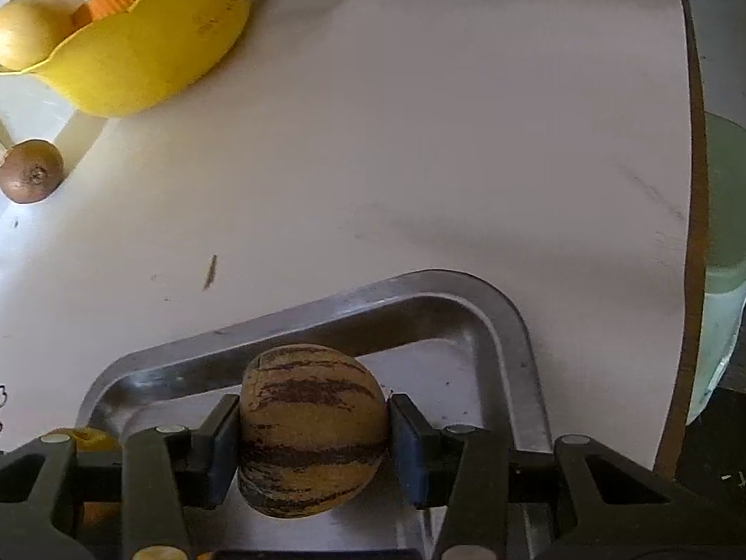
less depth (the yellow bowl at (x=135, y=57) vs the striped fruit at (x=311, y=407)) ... The striped fruit.
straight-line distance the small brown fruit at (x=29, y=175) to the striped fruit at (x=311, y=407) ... 33.7 cm.
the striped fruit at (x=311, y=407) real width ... 3.7 cm.
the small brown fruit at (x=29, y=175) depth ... 35.6 cm.
